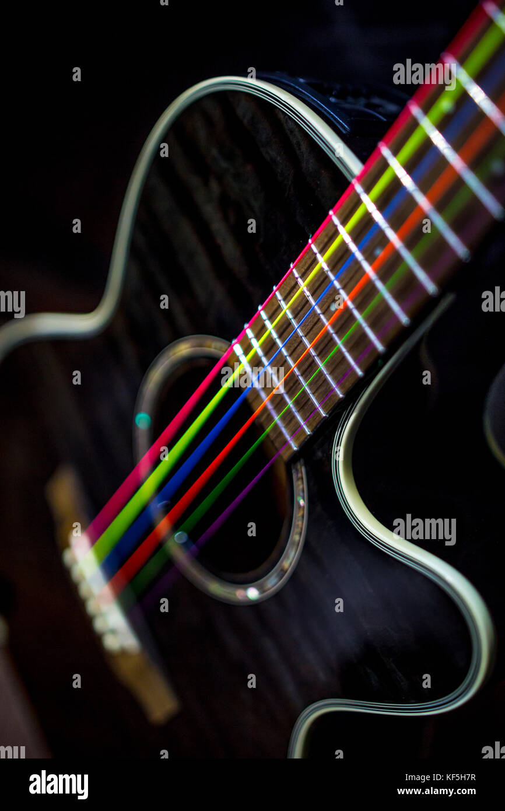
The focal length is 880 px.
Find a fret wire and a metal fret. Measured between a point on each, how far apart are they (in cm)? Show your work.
Fret wire: pixel (267, 362), depth: about 37.0 cm
Metal fret: pixel (425, 204), depth: about 29.1 cm
Gap across the image: about 7.0 cm
Depth gap = 37.0 - 29.1 = 7.9 cm
Distance = sqrt(gap across the image^2 + depth gap^2) = sqrt(7.0^2 + 7.9^2) = 10.6 cm
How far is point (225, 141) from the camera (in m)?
0.390
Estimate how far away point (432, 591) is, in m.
0.316
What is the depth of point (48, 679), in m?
0.503
